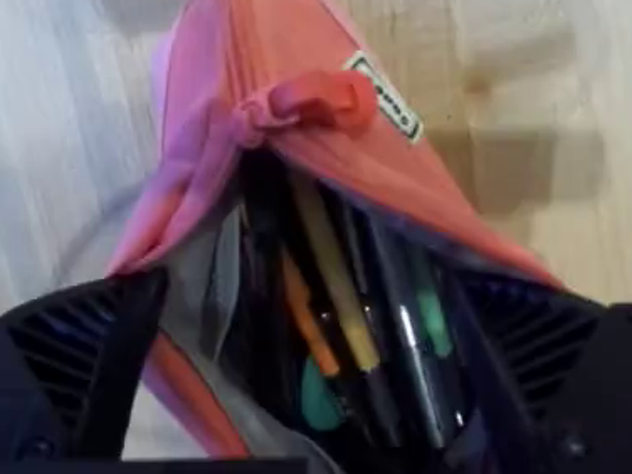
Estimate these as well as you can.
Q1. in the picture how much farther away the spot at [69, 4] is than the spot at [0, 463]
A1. The range offset of the spot at [69, 4] beyond the spot at [0, 463] is 12.8 cm.

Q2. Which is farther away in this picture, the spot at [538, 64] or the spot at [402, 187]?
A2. For the spot at [538, 64] versus the spot at [402, 187], the deeper object is the spot at [538, 64].

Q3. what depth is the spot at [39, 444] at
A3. The range from the camera to the spot at [39, 444] is 13.3 cm.

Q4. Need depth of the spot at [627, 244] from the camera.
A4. The depth of the spot at [627, 244] is 26.4 cm.

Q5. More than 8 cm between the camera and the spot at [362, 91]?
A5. yes

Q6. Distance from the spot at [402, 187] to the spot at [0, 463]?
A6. distance from the spot at [0, 463] to the spot at [402, 187] is roughly 12.4 cm

